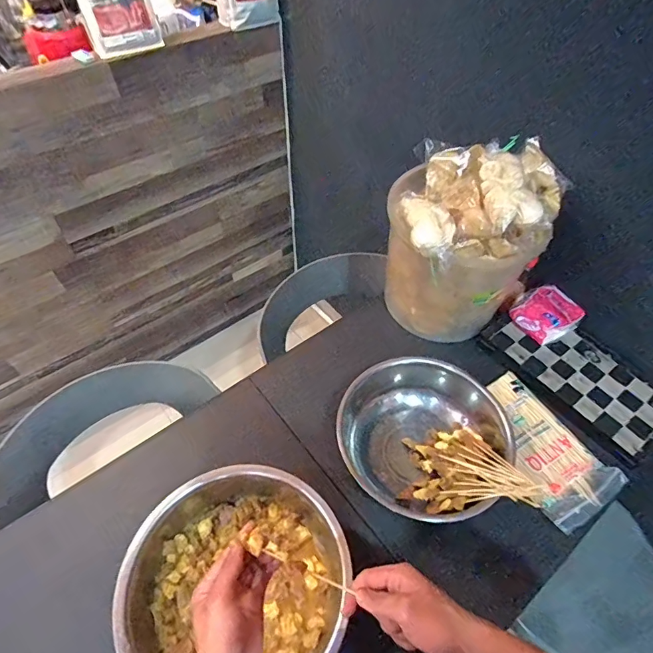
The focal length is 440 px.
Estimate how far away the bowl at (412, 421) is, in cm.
77.2
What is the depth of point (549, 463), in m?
0.782
